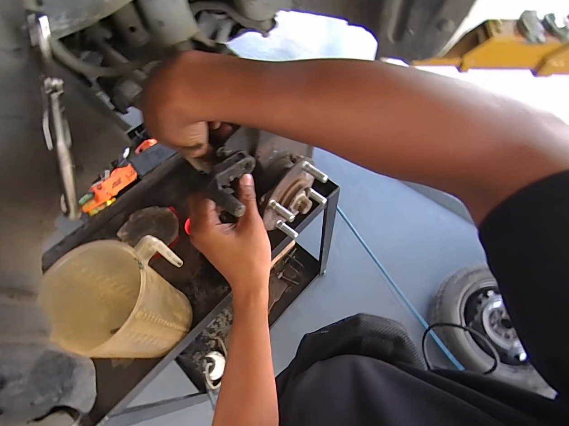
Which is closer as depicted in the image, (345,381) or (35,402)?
(35,402)

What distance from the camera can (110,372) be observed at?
0.68 m

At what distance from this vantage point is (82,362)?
334 mm

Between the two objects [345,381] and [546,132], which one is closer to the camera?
[546,132]

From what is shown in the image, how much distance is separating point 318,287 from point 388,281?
48.1 centimetres

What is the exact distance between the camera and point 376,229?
5.154 ft

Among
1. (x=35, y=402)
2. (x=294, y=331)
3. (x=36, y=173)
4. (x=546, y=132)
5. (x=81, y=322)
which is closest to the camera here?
(x=546, y=132)

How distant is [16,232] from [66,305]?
8.07 inches

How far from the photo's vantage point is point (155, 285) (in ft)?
1.79

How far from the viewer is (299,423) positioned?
0.34 meters

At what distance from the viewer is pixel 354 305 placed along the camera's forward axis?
1.51m

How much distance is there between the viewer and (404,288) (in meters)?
1.48

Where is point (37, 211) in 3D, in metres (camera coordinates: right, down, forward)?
(-0.362, -0.001, 0.429)

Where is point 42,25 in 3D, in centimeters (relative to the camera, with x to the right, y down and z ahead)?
(-23.5, -18.2, 28.8)

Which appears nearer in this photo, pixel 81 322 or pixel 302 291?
pixel 81 322

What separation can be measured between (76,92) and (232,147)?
250mm

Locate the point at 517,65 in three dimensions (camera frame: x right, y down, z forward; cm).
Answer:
(53.5, -33.8, 66.0)

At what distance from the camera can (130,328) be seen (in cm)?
47.7

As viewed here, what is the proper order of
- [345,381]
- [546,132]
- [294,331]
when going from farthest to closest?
[294,331] > [345,381] > [546,132]

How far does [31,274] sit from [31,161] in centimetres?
16.1

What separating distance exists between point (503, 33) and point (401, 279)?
44.87 inches

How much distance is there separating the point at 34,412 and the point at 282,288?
1267mm

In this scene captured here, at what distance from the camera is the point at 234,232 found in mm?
334
